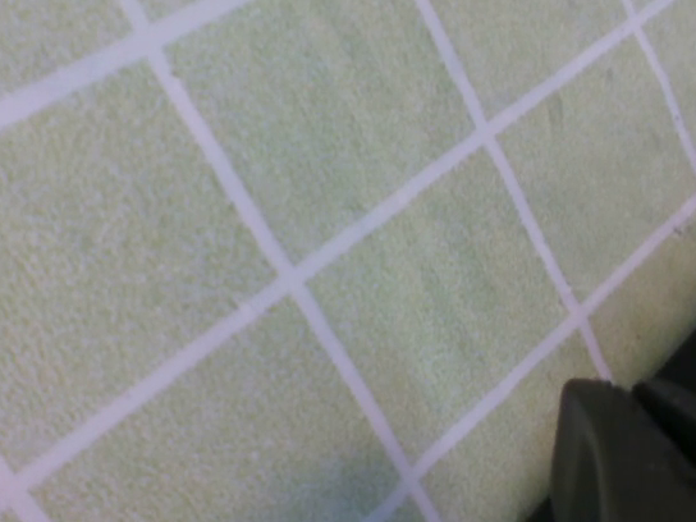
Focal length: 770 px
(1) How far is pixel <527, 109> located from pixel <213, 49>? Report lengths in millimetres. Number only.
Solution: 62
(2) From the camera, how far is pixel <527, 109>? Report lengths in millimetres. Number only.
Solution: 147
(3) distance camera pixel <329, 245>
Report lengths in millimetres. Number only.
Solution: 123
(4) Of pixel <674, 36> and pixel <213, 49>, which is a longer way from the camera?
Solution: pixel <674, 36>
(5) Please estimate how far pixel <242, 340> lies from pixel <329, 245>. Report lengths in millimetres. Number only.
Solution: 21
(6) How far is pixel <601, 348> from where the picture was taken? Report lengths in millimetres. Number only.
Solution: 153
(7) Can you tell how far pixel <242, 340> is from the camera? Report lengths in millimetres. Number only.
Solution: 114
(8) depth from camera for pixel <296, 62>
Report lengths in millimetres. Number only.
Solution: 122
